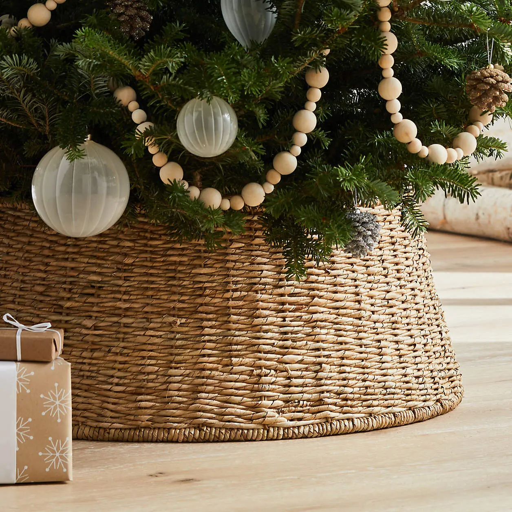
**Let me know the length of the frosted silver pinecone near (x=363, y=233). Reply in plain English.**
About 6 cm, I think.

**Quick one: is the frosted glass ornament near (x=81, y=190) under 8.2 cm wide?**
No

**Tell me how far into the scene the frosted glass ornament near (x=81, y=190) sits, measured from the camera. Reply in plain English.**
It's 129 cm away.

**Find the distance between the frosted silver pinecone near (x=363, y=233) and the camera. Reply in plain English.**
134 cm.

